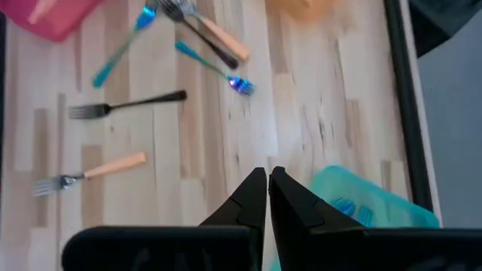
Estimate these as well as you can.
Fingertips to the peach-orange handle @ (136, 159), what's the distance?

0.369 m

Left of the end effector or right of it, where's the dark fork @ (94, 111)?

Left

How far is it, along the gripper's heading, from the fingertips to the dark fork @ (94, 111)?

0.330 m

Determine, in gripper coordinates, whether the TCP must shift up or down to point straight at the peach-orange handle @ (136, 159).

Down

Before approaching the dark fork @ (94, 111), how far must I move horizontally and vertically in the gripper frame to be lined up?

Left: 0.280 m; down: 0.056 m

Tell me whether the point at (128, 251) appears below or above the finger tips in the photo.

Below

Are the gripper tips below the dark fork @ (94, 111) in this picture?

Yes

